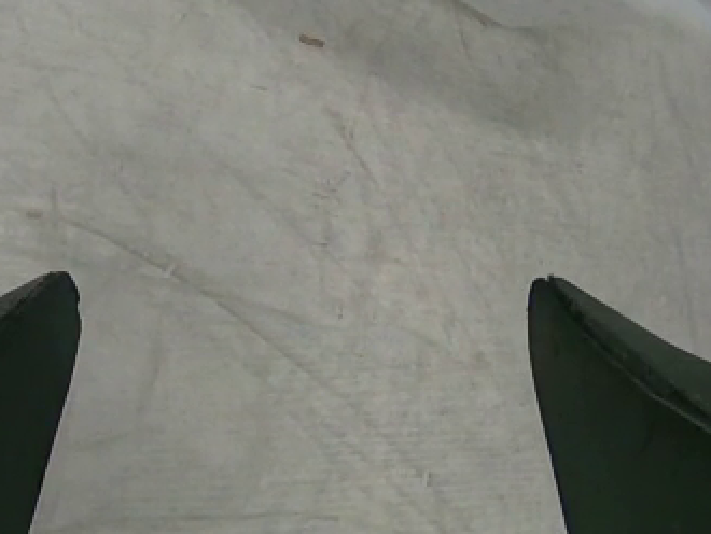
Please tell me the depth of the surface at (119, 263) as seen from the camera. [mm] Roughly 267 mm.
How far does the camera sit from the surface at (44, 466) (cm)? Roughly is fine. Roughly 14 cm.
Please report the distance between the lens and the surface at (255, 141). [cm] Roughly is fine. Roughly 30 cm.
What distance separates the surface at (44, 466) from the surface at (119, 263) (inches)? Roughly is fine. Roughly 5 in.
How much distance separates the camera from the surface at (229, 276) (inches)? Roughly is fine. Roughly 11 in.
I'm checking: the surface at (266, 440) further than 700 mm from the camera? No.
